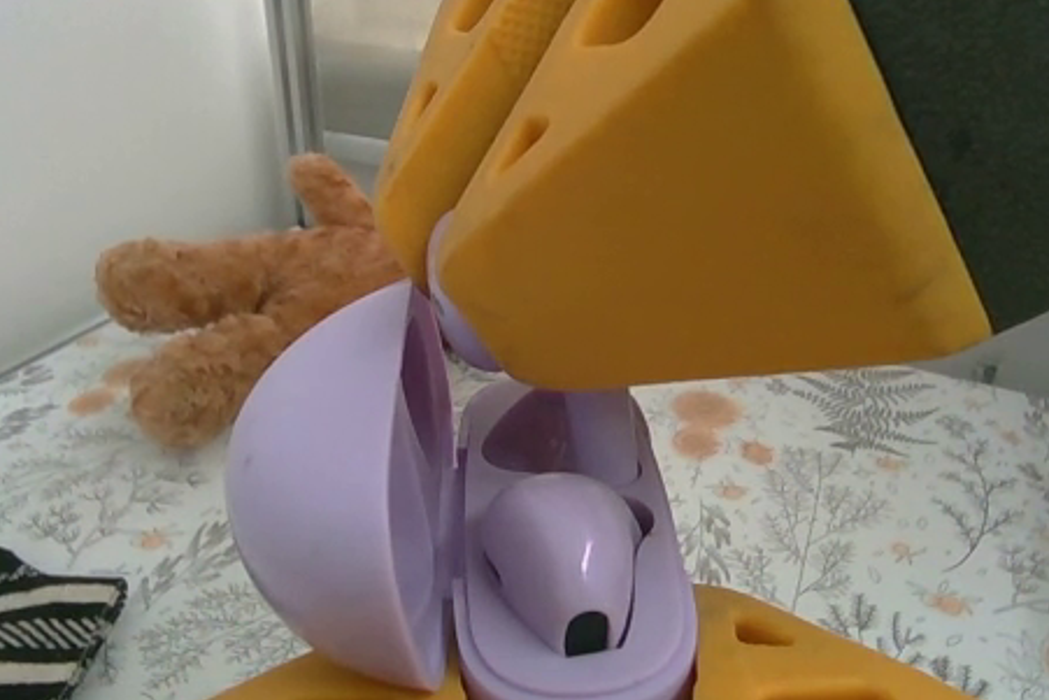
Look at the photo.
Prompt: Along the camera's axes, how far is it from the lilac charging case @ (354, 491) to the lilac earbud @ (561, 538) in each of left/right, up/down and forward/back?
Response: Right: 0.6in, then down: 0.2in, then forward: 0.2in.

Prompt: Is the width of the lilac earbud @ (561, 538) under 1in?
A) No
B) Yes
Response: B

